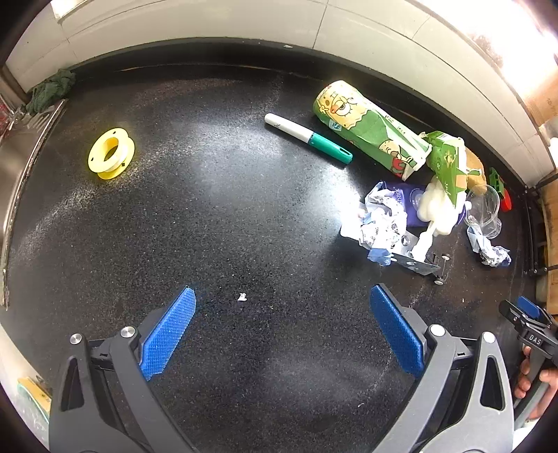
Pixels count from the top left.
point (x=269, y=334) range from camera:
6.7 inches
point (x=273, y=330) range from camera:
6.7 inches
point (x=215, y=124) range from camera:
8.3 inches
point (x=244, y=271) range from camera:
7.1 inches
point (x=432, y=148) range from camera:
7.5 inches
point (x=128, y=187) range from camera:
7.1 inches
